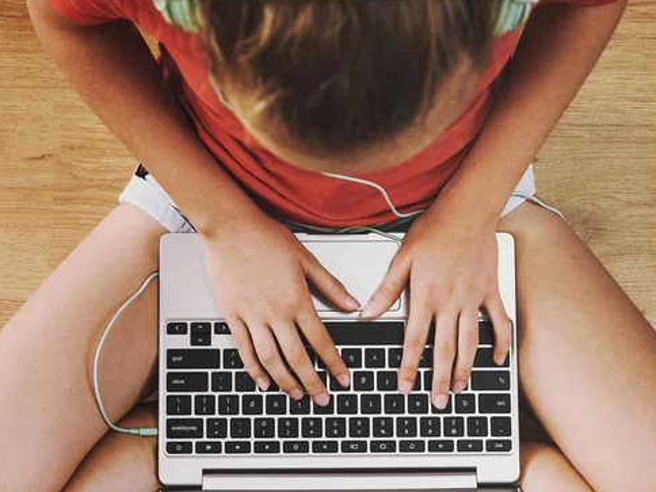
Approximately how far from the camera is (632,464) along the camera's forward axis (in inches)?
26.0

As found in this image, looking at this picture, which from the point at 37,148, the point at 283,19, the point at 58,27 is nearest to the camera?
the point at 283,19

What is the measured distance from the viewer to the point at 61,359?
0.69 meters

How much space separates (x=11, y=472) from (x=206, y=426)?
0.58 ft

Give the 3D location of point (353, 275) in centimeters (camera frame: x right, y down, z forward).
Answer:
(2, 3, 70)

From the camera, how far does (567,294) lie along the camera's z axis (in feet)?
2.28

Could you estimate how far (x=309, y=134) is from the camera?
15.6 inches

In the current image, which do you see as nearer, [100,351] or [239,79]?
[239,79]

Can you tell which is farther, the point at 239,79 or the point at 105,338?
the point at 105,338

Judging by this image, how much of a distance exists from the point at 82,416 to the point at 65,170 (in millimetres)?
357

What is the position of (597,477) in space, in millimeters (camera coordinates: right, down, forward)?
(253, 218, 681)

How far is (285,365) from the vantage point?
2.26 ft

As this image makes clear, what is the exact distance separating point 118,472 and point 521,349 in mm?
406

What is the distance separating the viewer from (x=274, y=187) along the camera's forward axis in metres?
0.71

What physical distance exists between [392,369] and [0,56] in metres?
0.64

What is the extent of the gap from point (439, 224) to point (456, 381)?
0.49ft

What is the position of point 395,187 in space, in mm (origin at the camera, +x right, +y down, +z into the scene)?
(65, -57, 709)

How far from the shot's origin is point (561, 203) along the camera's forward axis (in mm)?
912

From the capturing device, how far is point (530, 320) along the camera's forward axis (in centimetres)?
70

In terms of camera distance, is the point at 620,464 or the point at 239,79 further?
the point at 620,464

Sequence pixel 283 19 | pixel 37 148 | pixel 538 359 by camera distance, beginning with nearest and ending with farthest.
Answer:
pixel 283 19, pixel 538 359, pixel 37 148

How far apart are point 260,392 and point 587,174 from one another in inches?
19.8

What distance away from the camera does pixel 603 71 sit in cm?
92
